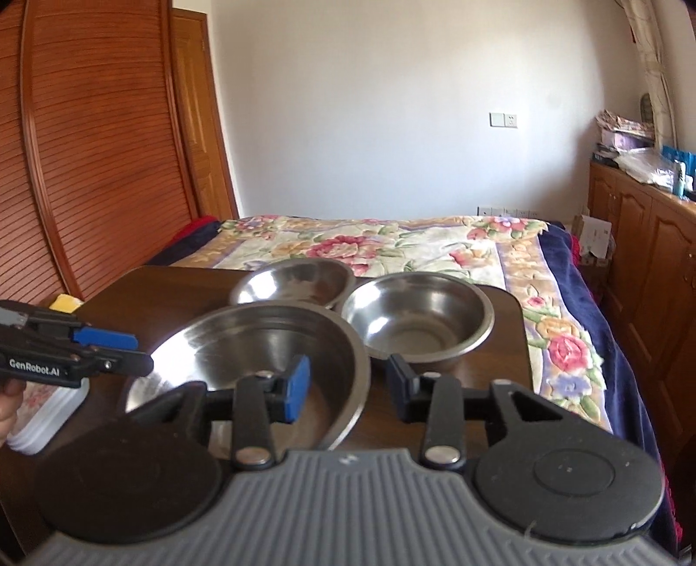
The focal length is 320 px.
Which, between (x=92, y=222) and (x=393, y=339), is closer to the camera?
(x=393, y=339)

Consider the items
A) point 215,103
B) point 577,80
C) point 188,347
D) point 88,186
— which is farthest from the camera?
point 215,103

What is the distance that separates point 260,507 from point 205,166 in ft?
7.890

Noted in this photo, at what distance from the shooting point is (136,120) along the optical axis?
943 millimetres

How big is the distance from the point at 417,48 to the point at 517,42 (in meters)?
0.619

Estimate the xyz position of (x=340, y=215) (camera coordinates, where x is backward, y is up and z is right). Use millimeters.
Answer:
(-2218, 498, -67)

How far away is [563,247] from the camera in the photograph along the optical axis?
0.964 metres

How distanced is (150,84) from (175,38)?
11.02 inches

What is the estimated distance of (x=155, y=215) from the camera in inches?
44.63

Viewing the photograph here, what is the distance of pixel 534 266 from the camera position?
892mm

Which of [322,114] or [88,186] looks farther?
[322,114]

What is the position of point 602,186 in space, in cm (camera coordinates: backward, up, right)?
(-135.3, 57.5, 143.2)

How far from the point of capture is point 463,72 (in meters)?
1.504

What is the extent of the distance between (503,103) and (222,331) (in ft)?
6.485

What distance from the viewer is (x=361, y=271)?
1.008 meters

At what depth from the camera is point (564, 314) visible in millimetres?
682

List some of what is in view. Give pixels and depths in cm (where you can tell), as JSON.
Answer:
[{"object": "smaller deep bowl", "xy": [418, 318], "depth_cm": 30.4}, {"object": "large bowl", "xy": [261, 348], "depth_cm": 22.6}, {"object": "white plastic container", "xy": [44, 414]}, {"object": "shallow bowl", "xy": [292, 283], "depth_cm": 36.6}]

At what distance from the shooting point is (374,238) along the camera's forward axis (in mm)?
1229
